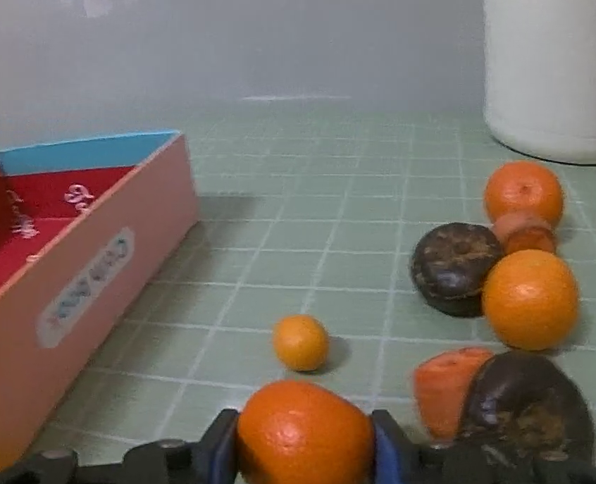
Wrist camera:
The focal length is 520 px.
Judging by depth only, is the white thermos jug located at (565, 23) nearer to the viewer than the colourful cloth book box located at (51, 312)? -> no
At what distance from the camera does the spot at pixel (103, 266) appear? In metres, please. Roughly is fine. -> about 0.22 metres
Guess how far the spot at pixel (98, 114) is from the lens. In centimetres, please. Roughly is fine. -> about 56 centimetres
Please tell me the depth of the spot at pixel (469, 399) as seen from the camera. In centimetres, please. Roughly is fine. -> about 13 centimetres
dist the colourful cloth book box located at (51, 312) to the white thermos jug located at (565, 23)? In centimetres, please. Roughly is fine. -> about 33 centimetres
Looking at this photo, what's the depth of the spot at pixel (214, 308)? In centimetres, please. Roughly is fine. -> about 23 centimetres
